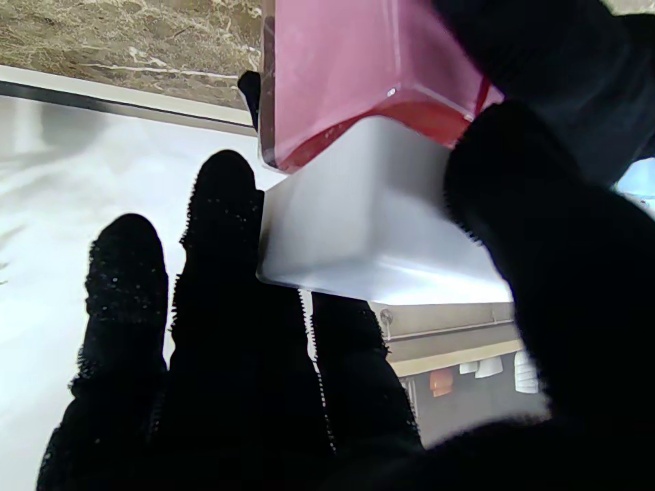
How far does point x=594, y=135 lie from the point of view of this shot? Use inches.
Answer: 4.3 inches
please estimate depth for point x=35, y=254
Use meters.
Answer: 0.455 meters
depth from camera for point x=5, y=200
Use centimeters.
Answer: 44.1 centimeters
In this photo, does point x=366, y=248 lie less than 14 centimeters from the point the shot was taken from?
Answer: yes
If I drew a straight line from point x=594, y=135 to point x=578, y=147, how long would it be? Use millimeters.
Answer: 5 millimeters
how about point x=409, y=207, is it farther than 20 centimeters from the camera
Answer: no
